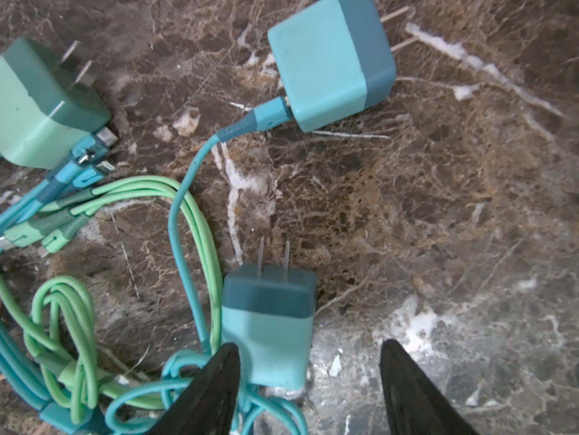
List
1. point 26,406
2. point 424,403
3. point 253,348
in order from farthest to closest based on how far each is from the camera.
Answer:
point 26,406 → point 253,348 → point 424,403

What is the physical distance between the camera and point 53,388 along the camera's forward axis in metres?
0.145

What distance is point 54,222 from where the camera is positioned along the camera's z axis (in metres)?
0.142

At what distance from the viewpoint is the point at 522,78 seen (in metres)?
0.106

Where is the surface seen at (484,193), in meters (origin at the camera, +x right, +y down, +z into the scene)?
(0.096, -0.011, 0.111)

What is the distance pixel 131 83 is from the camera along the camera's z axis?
14.4 cm

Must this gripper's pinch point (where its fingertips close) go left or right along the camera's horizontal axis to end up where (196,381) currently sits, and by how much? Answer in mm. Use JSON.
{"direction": "left", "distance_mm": 34}

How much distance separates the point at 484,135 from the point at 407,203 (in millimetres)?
47

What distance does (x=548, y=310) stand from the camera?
10.8cm

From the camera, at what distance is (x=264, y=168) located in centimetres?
13.2

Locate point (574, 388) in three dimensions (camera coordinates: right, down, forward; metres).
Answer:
(0.138, 0.078, 0.107)

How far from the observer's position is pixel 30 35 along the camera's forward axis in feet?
0.508

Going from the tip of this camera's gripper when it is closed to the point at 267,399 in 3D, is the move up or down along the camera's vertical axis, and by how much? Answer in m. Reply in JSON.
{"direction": "down", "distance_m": 0.031}

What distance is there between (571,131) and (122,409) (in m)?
0.273

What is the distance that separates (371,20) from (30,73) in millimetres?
156

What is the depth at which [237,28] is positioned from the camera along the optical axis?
132 millimetres

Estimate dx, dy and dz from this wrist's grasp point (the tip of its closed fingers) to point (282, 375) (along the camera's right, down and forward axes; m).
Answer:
(-0.010, 0.016, 0.015)

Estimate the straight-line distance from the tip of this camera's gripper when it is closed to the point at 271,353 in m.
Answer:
0.022

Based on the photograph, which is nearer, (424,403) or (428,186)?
(424,403)

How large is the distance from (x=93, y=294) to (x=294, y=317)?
0.125m

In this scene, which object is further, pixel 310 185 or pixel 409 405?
pixel 310 185

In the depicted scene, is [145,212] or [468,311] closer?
[468,311]

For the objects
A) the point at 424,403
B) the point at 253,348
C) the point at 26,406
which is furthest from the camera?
the point at 26,406

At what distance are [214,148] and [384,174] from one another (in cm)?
9.2

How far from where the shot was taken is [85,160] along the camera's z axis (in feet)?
0.438

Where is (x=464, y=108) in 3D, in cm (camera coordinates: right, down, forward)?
(8.6, -5.0, 11.2)

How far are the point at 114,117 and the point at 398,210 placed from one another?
6.46 inches
